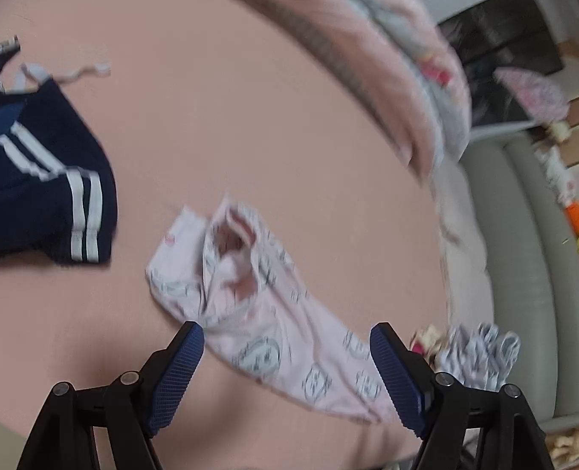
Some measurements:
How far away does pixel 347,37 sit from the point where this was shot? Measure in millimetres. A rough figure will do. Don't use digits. four hundred seventy-one millimetres
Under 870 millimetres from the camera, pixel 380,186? yep
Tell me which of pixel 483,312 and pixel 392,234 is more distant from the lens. pixel 483,312
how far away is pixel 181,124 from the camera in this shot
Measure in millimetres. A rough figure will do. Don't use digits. two hundred forty-four millimetres
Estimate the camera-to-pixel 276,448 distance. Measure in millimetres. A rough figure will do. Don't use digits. one hundred ninety millimetres
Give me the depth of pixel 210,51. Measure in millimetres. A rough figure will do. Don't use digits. three hundred sixteen millimetres
